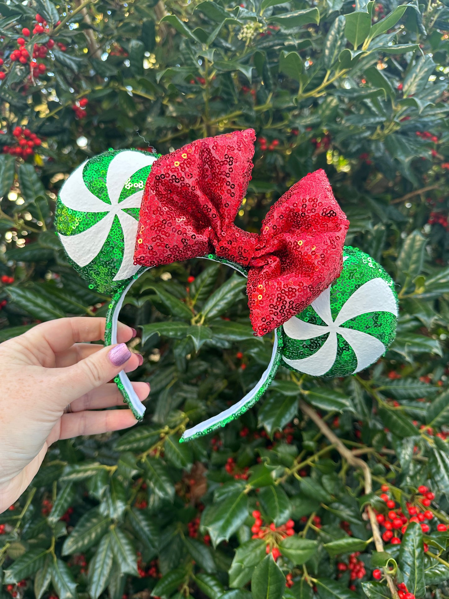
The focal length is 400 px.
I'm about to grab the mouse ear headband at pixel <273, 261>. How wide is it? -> 0.254 m
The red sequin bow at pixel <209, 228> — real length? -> 0.142 m
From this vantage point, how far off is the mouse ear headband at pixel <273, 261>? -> 0.269 m
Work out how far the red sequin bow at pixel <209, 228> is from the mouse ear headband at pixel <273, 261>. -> 0.051 m
